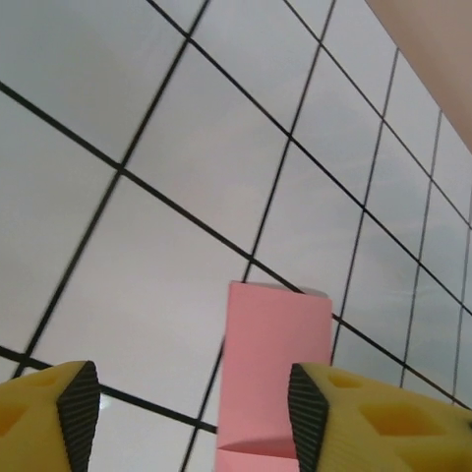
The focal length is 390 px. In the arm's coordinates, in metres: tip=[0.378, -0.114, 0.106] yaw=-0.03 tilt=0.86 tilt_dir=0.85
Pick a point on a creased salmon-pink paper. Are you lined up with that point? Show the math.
Creased salmon-pink paper: pixel (278, 326)
Where the gripper would land if lowered straight down: (59, 344)
Gap right in the image ≈ 0.141 m
Gap up in the image ≈ 0.003 m
Image right, in the arm's axes = (cos(yaw), sin(yaw)) = (cos(-0.03), sin(-0.03)) = (1.000, -0.030)
Image up, in the arm's axes = (-sin(yaw), cos(yaw)) = (0.030, 1.000)
Move = gap right * image right + gap up * image up = 0.141 * (1.000, -0.030) + 0.003 * (0.030, 1.000) = (0.141, -0.001) m
Target = tip + move = (0.378, -0.114) + (0.141, -0.001) = (0.519, -0.115) m
Length of the move = sqrt(0.141^2 + (-0.001)^2) = 0.141 m
Lined up (within 0.02 m)? 0.141 >= 0.02, so no
